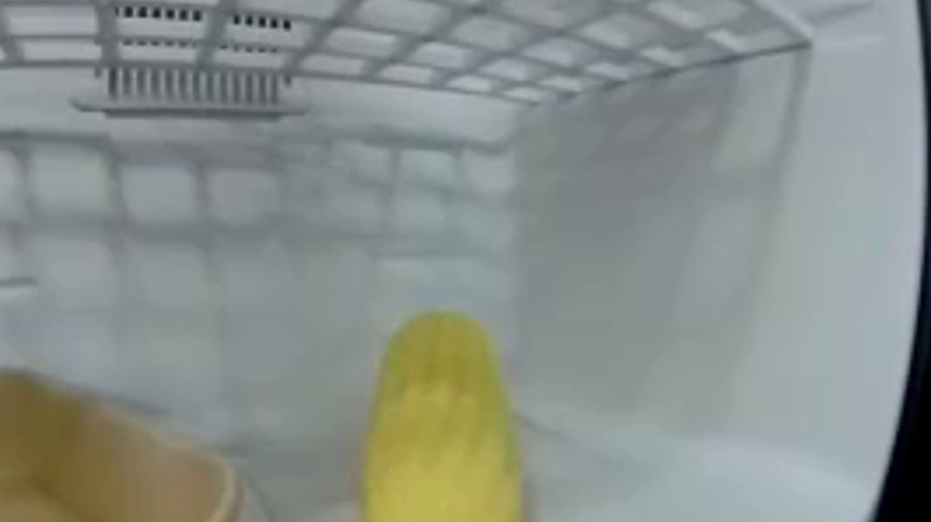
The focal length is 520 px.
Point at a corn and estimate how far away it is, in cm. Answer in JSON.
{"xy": [442, 457], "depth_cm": 13.6}
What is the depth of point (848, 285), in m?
0.159
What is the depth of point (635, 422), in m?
0.237
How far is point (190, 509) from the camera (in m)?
0.108
